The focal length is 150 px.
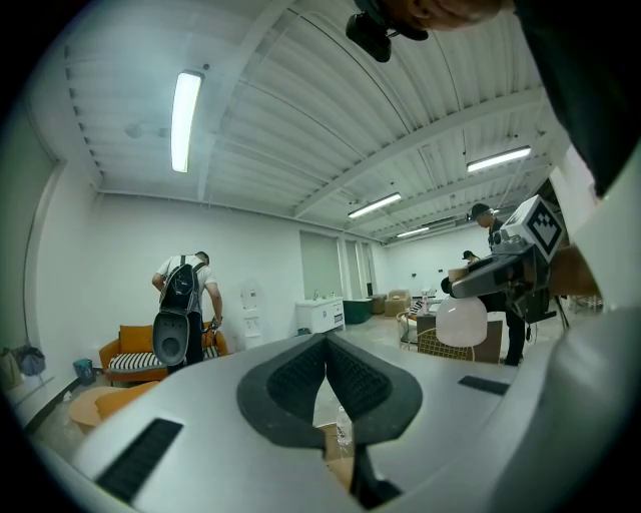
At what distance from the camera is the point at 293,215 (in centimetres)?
335.5

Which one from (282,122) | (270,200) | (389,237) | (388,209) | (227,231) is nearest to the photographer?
(282,122)

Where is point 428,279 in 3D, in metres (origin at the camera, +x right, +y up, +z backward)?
(4.035, -0.839, -5.186)

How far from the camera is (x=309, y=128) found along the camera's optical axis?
1.467m

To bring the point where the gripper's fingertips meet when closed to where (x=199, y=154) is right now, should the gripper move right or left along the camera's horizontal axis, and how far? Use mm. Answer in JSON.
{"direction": "left", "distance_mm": 1662}

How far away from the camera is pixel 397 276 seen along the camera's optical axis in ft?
19.175

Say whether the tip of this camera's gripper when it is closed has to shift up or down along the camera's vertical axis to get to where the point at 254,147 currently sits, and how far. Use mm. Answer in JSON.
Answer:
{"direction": "up", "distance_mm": 1473}

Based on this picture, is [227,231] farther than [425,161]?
Yes

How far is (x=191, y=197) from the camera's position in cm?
200.5

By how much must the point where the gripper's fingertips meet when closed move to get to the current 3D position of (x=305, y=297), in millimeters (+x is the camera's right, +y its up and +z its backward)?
(-431, -885, -3392)

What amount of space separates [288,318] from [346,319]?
157.7 cm

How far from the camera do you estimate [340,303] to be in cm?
351.9

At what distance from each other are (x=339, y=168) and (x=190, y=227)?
270.5cm

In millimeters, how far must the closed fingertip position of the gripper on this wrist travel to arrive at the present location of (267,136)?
2158

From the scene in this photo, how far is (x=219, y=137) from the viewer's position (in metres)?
1.193

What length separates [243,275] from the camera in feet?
8.622

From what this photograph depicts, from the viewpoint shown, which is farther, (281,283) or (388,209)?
(388,209)

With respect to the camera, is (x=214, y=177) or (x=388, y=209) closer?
(x=214, y=177)

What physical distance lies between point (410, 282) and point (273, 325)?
523.7 cm

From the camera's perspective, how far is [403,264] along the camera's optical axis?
18.767 ft

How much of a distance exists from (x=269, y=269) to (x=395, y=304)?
345.0cm

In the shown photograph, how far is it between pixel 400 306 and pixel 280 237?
3.625m

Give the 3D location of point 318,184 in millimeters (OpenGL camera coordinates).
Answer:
(-90, 1334, -2626)

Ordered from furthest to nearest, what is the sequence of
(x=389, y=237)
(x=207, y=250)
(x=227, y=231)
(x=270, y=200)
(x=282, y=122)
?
(x=389, y=237) → (x=270, y=200) → (x=227, y=231) → (x=207, y=250) → (x=282, y=122)

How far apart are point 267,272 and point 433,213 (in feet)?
17.214

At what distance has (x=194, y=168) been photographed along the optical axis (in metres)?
1.661

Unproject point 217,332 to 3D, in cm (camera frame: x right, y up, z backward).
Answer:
(-172.8, -122.0, -203.3)
